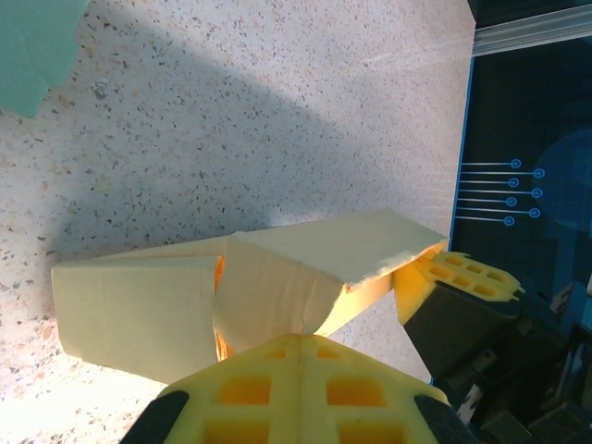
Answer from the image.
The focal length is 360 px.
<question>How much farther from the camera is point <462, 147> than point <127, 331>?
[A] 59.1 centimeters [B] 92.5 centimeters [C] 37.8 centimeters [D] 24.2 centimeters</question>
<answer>A</answer>
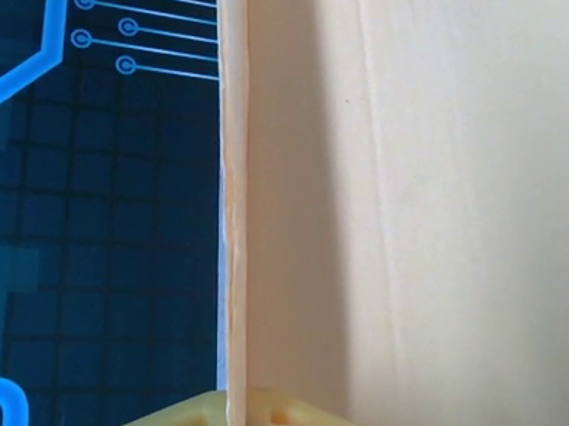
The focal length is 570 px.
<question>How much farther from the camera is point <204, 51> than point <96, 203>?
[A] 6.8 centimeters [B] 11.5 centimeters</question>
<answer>A</answer>
